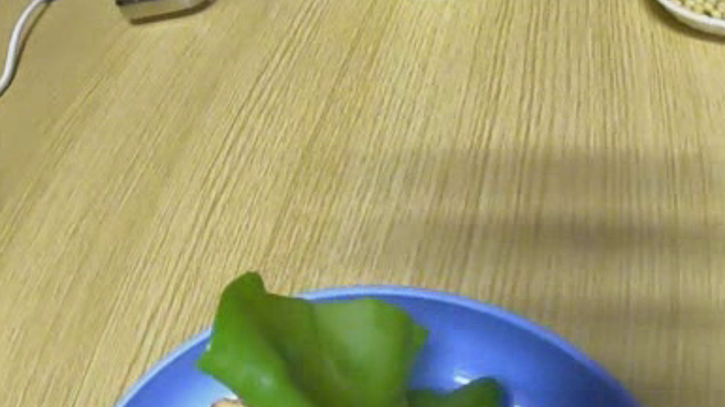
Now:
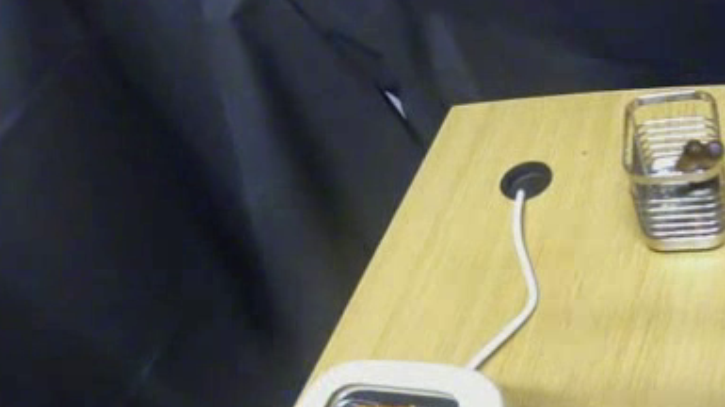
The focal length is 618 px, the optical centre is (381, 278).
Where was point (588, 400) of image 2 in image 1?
[5, 175]
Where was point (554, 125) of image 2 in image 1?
out of view
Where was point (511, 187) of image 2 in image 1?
out of view
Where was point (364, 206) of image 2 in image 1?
out of view
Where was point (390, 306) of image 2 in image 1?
out of view
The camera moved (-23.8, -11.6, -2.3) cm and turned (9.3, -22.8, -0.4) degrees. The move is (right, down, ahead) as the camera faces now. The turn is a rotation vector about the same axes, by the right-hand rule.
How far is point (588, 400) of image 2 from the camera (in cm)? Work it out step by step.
Match in image 1: (5, 175)
Lens distortion: too large to triangulate
Estimated depth ≈ 43.1 cm
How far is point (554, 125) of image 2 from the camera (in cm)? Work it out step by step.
Match in image 1: out of view, so can't triangulate
Estimated depth ≈ 65.7 cm
